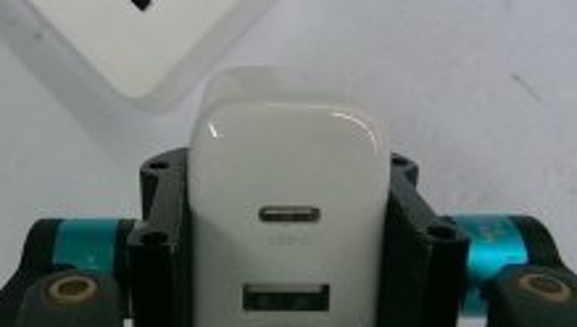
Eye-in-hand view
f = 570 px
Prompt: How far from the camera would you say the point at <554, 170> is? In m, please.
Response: The point at <554, 170> has a depth from the camera of 0.219 metres.

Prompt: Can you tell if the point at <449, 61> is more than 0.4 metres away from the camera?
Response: no

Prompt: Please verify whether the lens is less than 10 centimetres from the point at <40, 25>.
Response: no

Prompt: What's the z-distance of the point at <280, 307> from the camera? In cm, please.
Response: In this image, the depth of the point at <280, 307> is roughly 9.3 centimetres.

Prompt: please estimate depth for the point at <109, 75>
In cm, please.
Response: The point at <109, 75> sits 20.0 centimetres from the camera.

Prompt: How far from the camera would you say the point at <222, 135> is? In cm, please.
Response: The distance between the lens and the point at <222, 135> is 8.5 centimetres.

